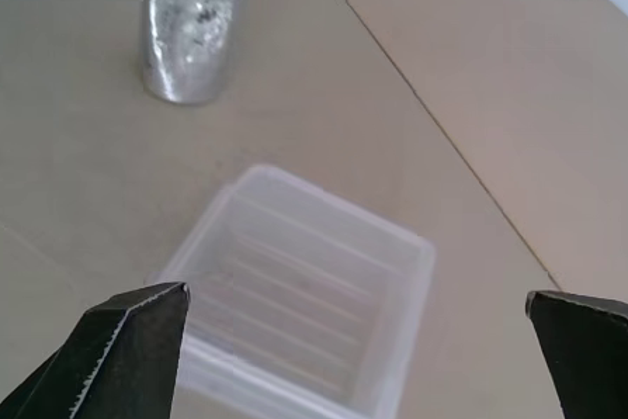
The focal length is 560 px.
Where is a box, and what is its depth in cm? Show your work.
Pixel: (302, 303)
Opposite edges: (176, 253), (411, 357)
Apparent size = √((411 − 176)² + (357 − 253)²) = 257 px
Physical size ≈ 12.6 cm
Distance from the camera = focal length × physical size / apparent size = 560 × 12.6 / 257 = 27.5 cm
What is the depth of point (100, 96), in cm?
32.4
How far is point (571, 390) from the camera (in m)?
0.090
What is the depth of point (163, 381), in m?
0.091
